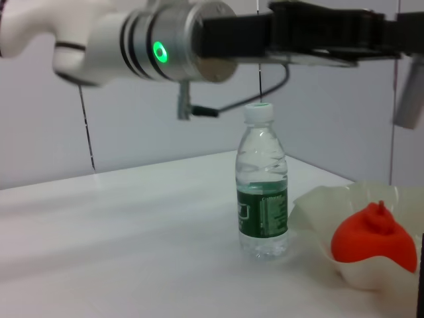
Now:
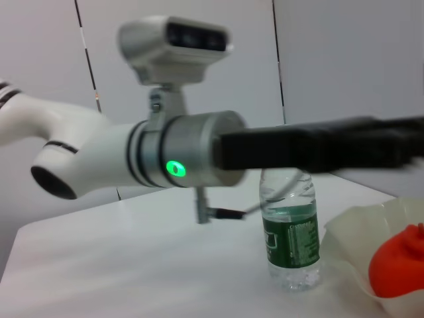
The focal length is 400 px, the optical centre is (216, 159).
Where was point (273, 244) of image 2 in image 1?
[245, 215]
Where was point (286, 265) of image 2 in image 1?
[256, 235]
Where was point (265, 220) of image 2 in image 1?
[239, 192]
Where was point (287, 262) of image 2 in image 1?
[257, 232]
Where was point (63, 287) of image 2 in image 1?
[38, 250]
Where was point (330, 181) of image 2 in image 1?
[300, 166]
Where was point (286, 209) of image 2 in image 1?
[259, 184]
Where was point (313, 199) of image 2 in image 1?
[285, 175]
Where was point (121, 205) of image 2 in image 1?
[96, 177]
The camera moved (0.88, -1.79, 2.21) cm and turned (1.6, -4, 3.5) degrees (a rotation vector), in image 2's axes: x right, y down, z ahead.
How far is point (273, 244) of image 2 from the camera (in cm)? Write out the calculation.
Same point in image 1: (245, 215)
Lens distortion: small
Corrected for the turn = (245, 215) rotated by (-1.6, 4, -3.5) degrees = (277, 224)
Disparity in y = 224 - 244 = -20 px
Pixels from centre = 224 - 159 = 65 px
Depth = (focal length × move down - pixels from centre × move ahead) / disparity = (400 × (-1.79) - 65 × 2.21) / (-20) = (-716 - 143.65) / (-20) = -859.65 / (-20) = 43.0 cm
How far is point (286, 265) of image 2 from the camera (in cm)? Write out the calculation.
Same point in image 1: (256, 235)
Lens distortion: small
Corrected for the turn = (256, 235) rotated by (-1.6, 4, -3.5) degrees = (290, 244)
Disparity in y = 244 - 265 = -21 px
Pixels from centre = 244 - 159 = 85 px
Depth = (focal length × move down - pixels from centre × move ahead) / disparity = (400 × (-1.79) - 85 × 2.21) / (-21) = (-716 - 187.85) / (-21) = -903.85 / (-21) = 43.0 cm
